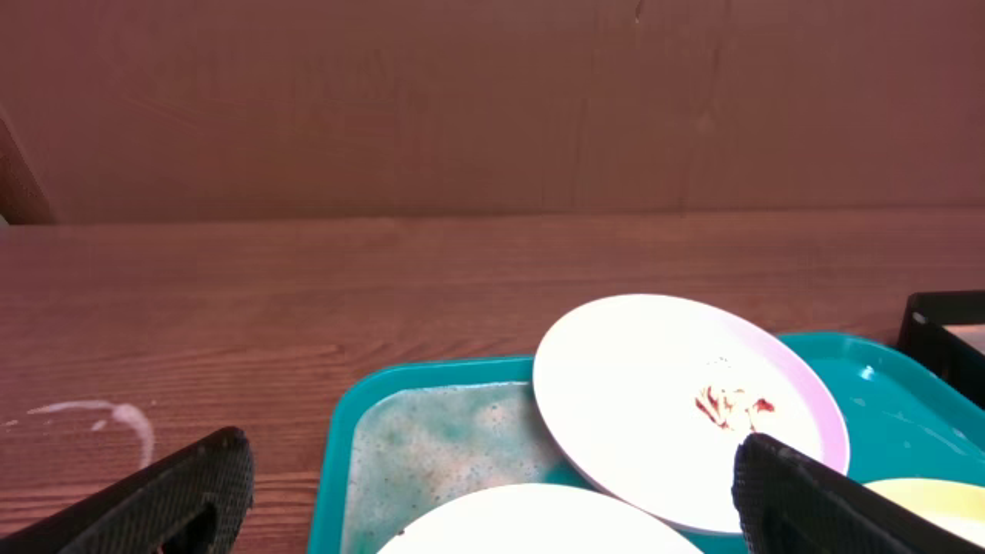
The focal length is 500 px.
- In gripper-forward terms, how far away is the teal tray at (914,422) from the tips, in millimeters?
= 184
- how far is the white plate at (517,517) in front of gripper along the direction its pointing
[millimeters]
= 74
- left or right of the gripper, the white plate at (517,517)?
= right
